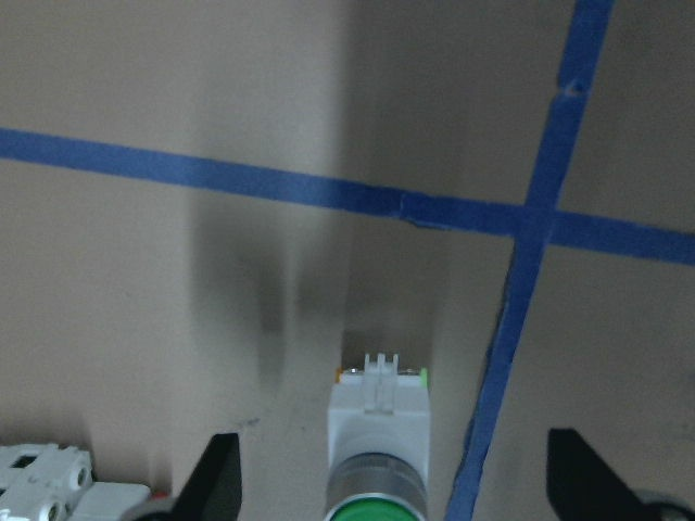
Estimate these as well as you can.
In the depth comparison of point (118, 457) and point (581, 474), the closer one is point (581, 474).
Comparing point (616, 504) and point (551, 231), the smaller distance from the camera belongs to point (616, 504).
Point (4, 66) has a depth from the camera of fifteen centimetres.
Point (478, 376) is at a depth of eighteen centimetres.
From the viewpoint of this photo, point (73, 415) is nineteen centimetres away.
